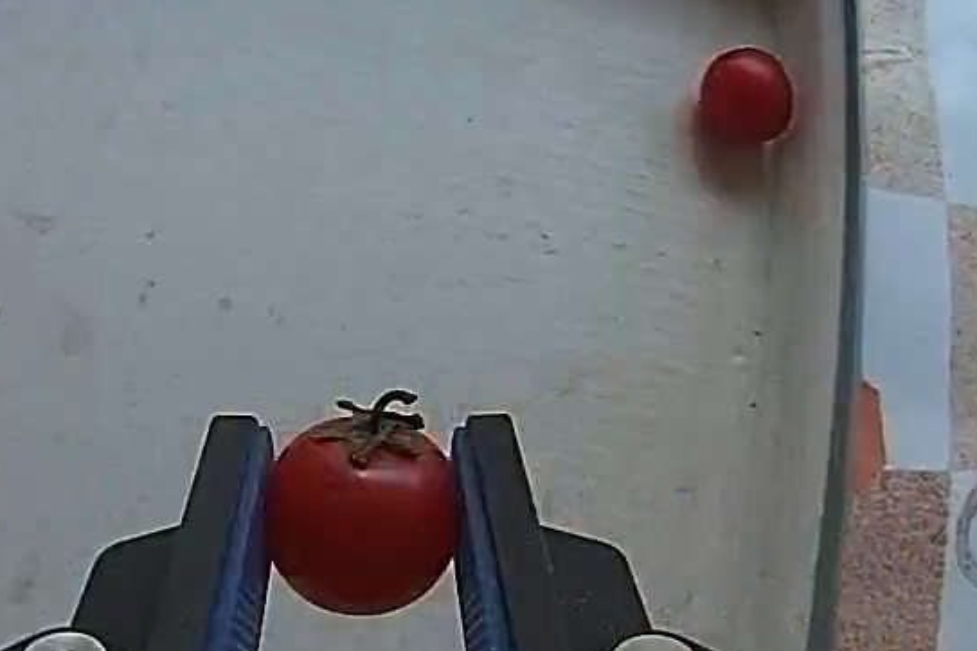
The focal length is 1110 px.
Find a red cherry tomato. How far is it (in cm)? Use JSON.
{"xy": [357, 513], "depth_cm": 10.8}
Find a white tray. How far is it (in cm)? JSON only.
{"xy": [286, 44], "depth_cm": 21.8}
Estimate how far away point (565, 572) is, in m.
0.093
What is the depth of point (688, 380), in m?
0.210
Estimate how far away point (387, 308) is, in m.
0.204
